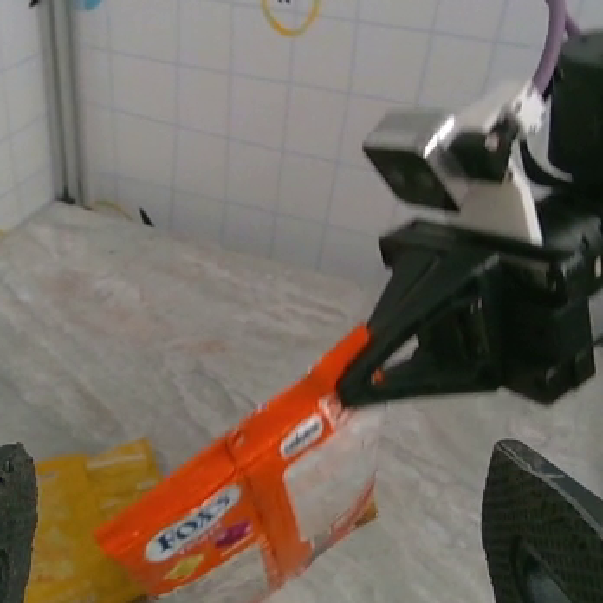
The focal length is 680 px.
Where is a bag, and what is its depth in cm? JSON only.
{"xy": [278, 489], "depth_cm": 28.2}
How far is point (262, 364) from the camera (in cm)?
67.1
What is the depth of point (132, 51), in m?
0.836
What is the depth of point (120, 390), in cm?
62.5
